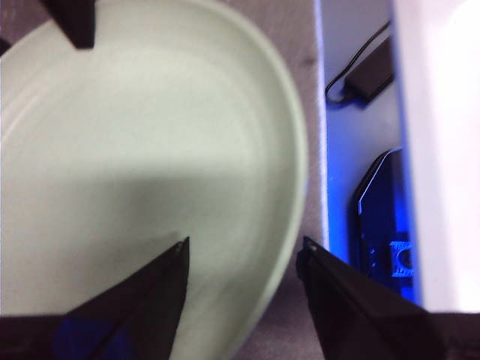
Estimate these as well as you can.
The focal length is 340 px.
how much do i slide the jaws over and up or down so they're lined up on the plate at pixel (151, 139)
I need it in millimetres. Roughly is fine.
Answer:
58mm to the left; 22mm up
Along the gripper's forward direction, how far do the fingertips have left to the plate at pixel (151, 139)? I need it in millimetres. Roughly is fine.
Answer:
97mm
